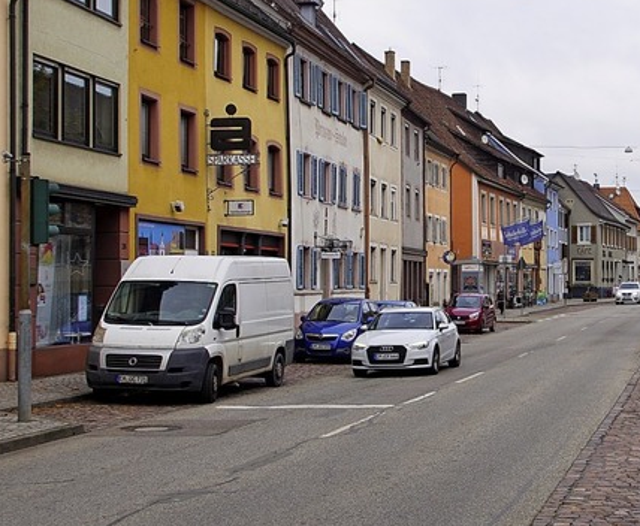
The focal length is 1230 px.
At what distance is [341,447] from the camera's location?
13.7m

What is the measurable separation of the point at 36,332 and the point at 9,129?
397 centimetres

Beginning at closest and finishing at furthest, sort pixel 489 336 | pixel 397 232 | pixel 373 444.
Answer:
pixel 373 444
pixel 489 336
pixel 397 232

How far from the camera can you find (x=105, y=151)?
25.8 m

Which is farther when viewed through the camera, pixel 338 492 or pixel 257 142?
pixel 257 142

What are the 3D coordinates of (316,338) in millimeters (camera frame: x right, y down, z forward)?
(-92, 1876, 30727)

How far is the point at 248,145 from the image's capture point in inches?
1213

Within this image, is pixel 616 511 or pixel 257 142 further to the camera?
pixel 257 142

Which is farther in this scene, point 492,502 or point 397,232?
point 397,232

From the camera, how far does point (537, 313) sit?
74.2 meters

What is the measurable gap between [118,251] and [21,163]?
10253mm

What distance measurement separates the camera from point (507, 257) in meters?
71.8

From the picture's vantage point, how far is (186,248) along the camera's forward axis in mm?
30768

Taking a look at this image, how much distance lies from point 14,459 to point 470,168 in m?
58.6

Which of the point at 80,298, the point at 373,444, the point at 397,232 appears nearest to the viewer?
the point at 373,444

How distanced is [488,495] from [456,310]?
38280mm

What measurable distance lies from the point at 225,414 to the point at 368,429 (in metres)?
3.15

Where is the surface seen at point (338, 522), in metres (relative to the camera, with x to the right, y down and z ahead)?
(0.14, 1.92, 9.17)

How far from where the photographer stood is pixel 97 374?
19233mm

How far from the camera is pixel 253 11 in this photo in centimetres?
3502

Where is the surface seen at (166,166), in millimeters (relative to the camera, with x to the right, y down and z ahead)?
(-3620, -2279, 29169)

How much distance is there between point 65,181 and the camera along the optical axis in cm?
2416

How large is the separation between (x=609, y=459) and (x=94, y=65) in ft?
53.2
